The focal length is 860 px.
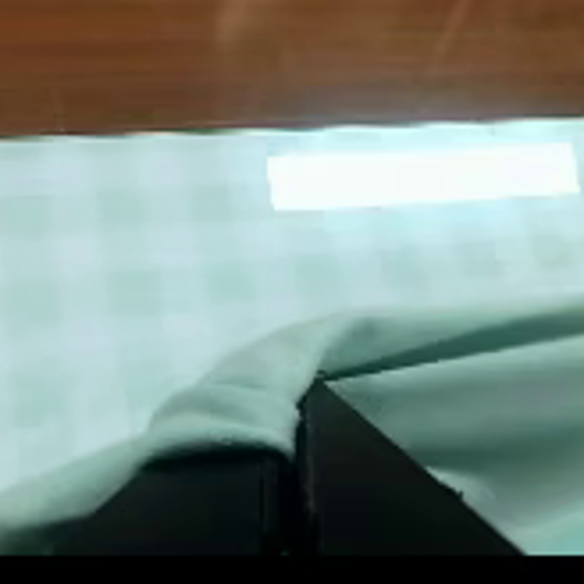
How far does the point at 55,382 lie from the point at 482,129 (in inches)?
19.09

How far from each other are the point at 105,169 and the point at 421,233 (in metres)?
0.283

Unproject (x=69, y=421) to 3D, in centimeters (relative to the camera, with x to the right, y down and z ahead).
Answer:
(-15.8, 9.2, 61.1)

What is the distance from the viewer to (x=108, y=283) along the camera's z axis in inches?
26.51

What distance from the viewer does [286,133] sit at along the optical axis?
793 millimetres

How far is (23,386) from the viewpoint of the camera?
2.023 ft

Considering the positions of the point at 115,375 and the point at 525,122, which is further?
the point at 525,122

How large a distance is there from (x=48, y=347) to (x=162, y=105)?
0.263 meters

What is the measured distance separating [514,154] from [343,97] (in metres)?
0.179

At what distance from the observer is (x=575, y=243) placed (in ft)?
2.625

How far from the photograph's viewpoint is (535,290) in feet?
2.500

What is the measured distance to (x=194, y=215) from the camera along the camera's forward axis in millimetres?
724

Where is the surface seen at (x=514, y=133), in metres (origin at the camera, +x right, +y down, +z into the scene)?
(0.225, -0.160, 0.859)

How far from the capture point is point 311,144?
2.602 feet

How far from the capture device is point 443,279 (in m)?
0.745

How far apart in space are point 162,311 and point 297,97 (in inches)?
10.73

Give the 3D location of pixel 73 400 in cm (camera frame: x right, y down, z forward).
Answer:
(-15.8, 7.8, 61.9)

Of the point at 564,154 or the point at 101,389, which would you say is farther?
the point at 564,154

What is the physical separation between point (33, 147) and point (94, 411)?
0.245 meters

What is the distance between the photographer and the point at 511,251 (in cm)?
77.9
